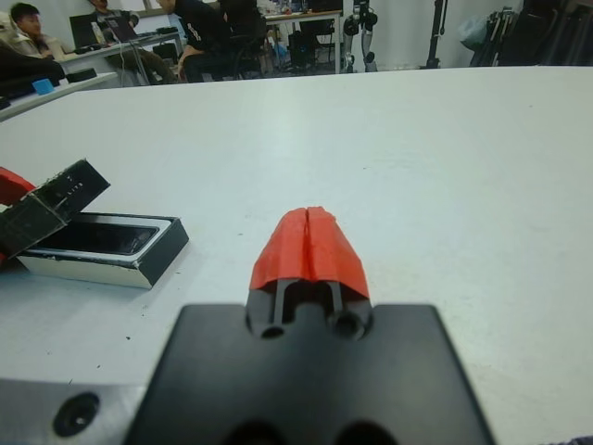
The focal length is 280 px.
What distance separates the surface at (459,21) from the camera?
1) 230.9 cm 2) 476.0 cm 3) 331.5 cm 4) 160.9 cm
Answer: 1)
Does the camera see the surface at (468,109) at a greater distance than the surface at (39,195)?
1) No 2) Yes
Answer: 2)
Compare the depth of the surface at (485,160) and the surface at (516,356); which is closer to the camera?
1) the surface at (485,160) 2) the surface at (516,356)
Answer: 2)
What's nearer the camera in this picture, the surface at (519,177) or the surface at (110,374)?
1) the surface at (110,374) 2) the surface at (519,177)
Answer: 1)
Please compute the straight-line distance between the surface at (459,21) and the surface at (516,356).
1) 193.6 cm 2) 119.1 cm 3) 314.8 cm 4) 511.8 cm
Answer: 3)
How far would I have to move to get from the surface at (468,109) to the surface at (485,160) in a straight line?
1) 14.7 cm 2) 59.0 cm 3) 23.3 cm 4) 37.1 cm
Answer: 1)
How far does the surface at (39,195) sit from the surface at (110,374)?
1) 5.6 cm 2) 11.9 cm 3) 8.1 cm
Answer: 2)
